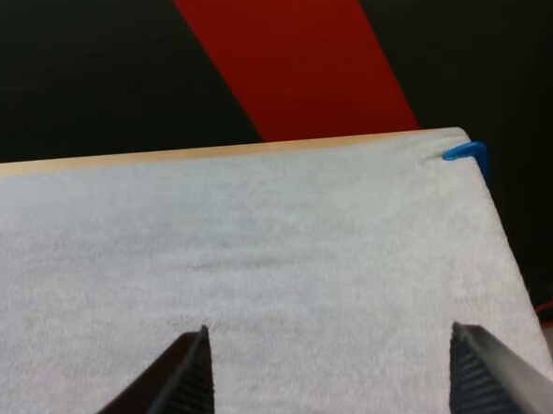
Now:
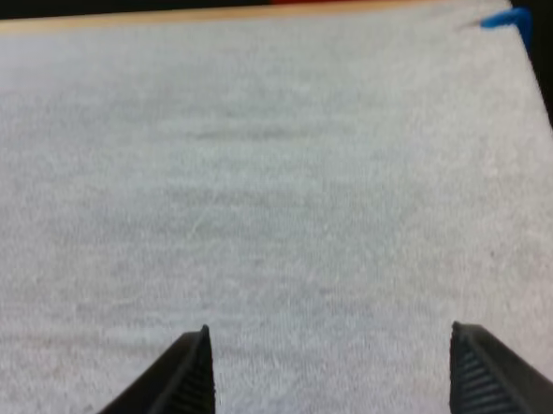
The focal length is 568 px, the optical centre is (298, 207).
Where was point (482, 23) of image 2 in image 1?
[444, 156]
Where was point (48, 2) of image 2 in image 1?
[50, 138]
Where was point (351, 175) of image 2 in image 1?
[336, 299]
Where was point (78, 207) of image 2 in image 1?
[86, 340]
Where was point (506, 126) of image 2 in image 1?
[471, 250]
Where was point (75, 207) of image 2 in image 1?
[83, 341]
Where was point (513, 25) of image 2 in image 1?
[470, 157]
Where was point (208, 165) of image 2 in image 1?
[205, 295]
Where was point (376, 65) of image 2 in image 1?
[353, 196]
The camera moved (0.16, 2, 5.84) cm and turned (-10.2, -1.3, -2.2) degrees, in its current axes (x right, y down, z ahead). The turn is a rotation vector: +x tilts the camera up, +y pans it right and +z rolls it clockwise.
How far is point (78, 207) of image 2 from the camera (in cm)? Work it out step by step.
Same point in image 1: (86, 340)
Lens distortion: small
Without the rotation = (86, 340) rotated by (10.2, 1.3, 2.2) degrees = (103, 228)
Parallax in x = 103 - 78 = 25 px
Pixels from centre = 103 - 298 = -195 px
Depth = (focal length * move right - pixels from centre * move ahead) / parallax = (568 * 0.16 - (-195) * 5.84) / 25 = (90.88 - (-1138.8)) / 25 = 1229.68 / 25 = 49.2 cm
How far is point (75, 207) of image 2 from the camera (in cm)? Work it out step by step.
Same point in image 1: (83, 341)
Lens distortion: small
Without the rotation = (83, 341) rotated by (10.2, 1.3, 2.2) degrees = (100, 229)
Parallax in x = 100 - 75 = 25 px
Pixels from centre = 100 - 298 = -198 px
Depth = (focal length * move right - pixels from centre * move ahead) / parallax = (568 * 0.16 - (-198) * 5.84) / 25 = (90.88 - (-1156.32)) / 25 = 1247.2 / 25 = 49.9 cm
